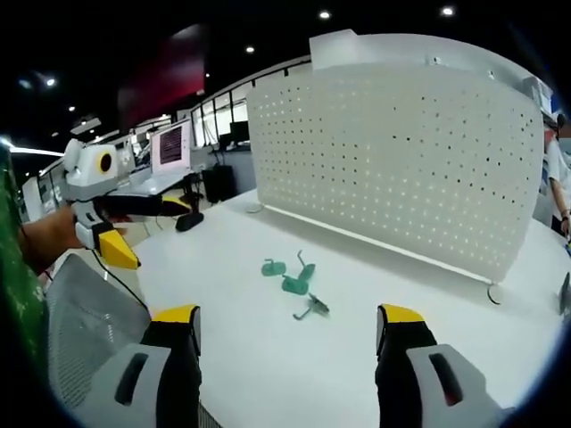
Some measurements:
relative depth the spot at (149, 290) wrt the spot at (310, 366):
0.114 m.
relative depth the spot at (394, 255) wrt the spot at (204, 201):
-2.585 m.
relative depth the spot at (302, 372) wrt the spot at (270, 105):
-0.238 m.
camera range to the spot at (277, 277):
0.324 m.
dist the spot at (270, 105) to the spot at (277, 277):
0.400 m.
